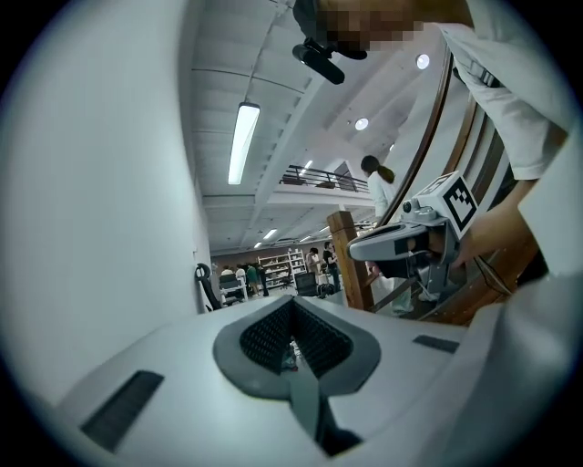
In terms of depth, which comes first from the camera: the surface at (x=278, y=104) or the surface at (x=282, y=258)?
Answer:
The surface at (x=278, y=104)
Can you tell how far the surface at (x=323, y=199) is from the camera, in m?
Answer:
3.86 m
camera to the surface at (x=339, y=243) distance pls
[m]
Answer:
1.08 m
Which sits closer to the camera, the surface at (x=230, y=210) or the surface at (x=355, y=272), in this frame?
Answer:
The surface at (x=355, y=272)
What is the distance between the camera and the surface at (x=319, y=226), in m?
Answer:
5.52 m
